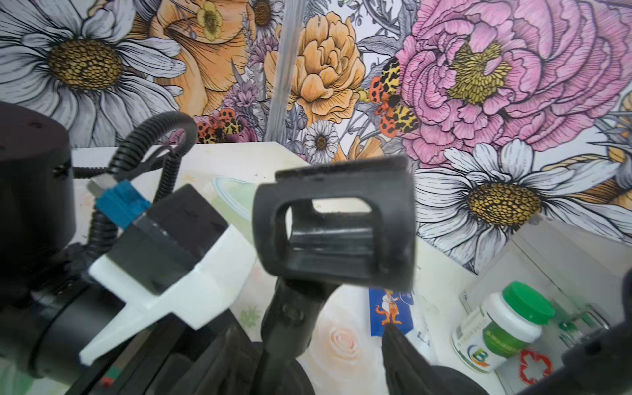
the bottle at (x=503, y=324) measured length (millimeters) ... 110
